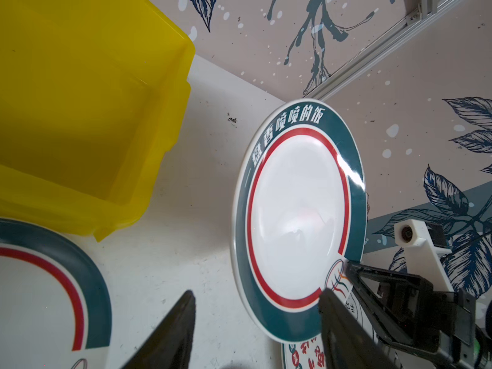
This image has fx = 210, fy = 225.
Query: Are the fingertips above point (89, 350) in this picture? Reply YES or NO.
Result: YES.
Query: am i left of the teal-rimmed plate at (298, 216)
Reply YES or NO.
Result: YES.
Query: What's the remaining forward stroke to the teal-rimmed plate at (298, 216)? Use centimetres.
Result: 10.3 centimetres.
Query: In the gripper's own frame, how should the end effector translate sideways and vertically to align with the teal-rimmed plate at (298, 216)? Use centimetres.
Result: Right 4.2 centimetres, then down 3.2 centimetres.
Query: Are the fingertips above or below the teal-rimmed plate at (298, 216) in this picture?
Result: Below.
